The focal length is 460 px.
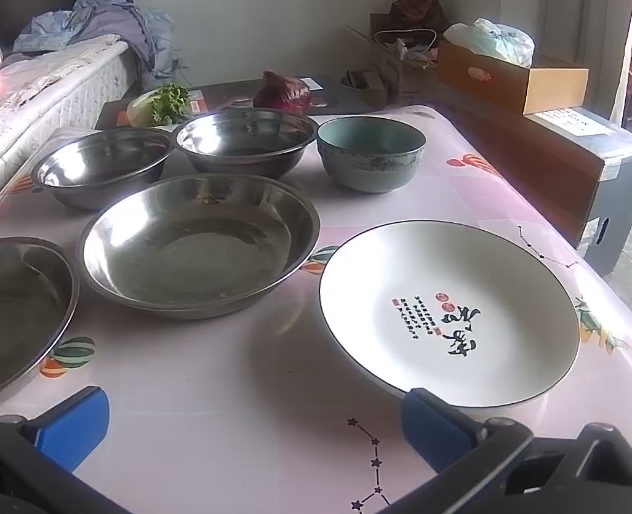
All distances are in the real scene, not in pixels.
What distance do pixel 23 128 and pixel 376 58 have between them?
1.540 metres

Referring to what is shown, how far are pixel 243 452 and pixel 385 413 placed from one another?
3.47 inches

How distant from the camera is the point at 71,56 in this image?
109.2 cm

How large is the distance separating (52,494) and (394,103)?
187.9 cm

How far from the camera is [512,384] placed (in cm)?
28.1

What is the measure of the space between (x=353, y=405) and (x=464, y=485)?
0.211 meters

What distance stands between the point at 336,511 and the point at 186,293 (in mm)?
203

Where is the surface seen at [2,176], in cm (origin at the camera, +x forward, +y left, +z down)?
(67.3, 54.8, -15.4)

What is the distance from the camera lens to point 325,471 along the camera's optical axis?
0.233 m

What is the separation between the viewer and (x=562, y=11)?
1.277 m

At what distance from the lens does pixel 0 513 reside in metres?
0.045

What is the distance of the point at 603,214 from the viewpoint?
94.3cm

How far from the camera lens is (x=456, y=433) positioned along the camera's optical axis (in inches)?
3.80

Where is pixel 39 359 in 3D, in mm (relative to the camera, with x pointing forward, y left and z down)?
(240, 168, 62)

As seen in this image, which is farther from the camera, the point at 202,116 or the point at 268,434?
the point at 202,116

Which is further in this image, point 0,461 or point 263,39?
point 263,39

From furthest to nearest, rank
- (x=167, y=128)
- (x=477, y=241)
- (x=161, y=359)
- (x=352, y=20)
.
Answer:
(x=352, y=20) > (x=167, y=128) > (x=477, y=241) > (x=161, y=359)

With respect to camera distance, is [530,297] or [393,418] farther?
[530,297]

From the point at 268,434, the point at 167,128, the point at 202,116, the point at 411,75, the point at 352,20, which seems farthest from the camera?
the point at 352,20

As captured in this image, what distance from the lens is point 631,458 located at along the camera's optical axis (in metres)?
0.070

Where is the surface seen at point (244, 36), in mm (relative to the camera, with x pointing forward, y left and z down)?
(1852, 287, -976)

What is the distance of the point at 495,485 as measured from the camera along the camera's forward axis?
0.068 metres

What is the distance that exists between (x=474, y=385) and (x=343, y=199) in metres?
0.246
